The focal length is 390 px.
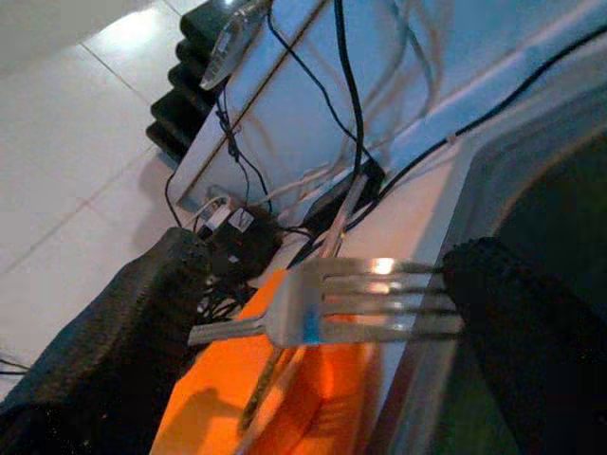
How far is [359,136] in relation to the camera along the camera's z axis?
0.396 meters

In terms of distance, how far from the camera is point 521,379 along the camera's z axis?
7.2 centimetres

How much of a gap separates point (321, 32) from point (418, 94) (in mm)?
123

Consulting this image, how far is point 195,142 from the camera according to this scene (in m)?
0.640

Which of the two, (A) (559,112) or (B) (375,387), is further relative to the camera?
(A) (559,112)

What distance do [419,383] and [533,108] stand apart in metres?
0.249

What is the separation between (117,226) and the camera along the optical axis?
30.45 inches

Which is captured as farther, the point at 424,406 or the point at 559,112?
the point at 559,112

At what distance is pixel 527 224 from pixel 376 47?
0.748 feet

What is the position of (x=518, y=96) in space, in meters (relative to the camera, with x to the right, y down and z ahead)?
(0.200, -0.118, 0.348)

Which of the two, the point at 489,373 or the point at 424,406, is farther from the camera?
the point at 424,406

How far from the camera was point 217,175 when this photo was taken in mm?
711

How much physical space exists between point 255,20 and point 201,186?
42.9 cm

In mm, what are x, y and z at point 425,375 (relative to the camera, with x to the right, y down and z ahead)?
(70, 87, 216)

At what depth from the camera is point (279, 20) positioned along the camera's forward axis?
396 mm

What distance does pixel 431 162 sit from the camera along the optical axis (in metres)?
0.412

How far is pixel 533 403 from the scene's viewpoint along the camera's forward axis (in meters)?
0.068
